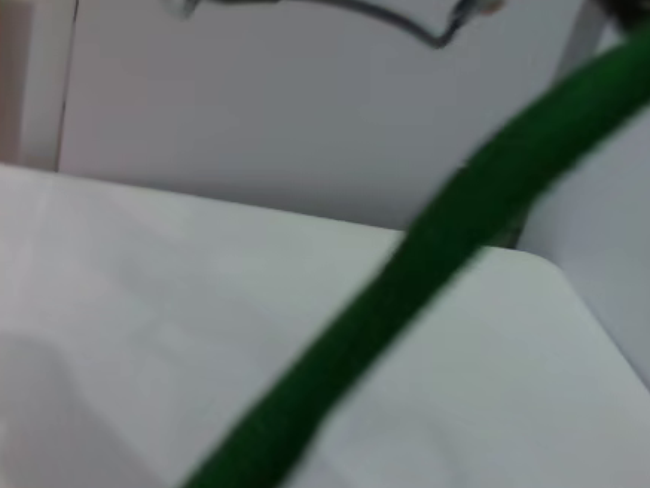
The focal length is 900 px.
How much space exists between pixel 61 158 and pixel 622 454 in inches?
17.66

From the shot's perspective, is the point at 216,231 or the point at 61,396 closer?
the point at 61,396

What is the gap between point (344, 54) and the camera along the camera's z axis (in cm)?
70.2

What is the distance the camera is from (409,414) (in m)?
0.507

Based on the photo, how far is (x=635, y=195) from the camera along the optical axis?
2.158 ft

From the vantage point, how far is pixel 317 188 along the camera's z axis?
0.748m

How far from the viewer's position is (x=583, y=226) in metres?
0.719

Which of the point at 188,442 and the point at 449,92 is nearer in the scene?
the point at 188,442

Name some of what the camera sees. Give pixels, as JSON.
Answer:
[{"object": "strap", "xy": [409, 287]}]

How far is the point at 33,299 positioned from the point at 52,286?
0.060ft

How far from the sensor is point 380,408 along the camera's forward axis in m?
0.504

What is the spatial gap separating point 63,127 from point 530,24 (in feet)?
1.224

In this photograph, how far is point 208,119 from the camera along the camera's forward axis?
27.78 inches

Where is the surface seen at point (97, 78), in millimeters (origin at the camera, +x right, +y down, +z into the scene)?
(-171, -124, 679)

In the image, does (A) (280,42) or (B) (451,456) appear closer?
(B) (451,456)

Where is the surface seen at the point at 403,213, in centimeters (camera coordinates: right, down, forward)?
(6.8, -2.6, 77.5)

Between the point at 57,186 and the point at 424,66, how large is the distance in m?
0.298

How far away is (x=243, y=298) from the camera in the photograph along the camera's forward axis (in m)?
0.570
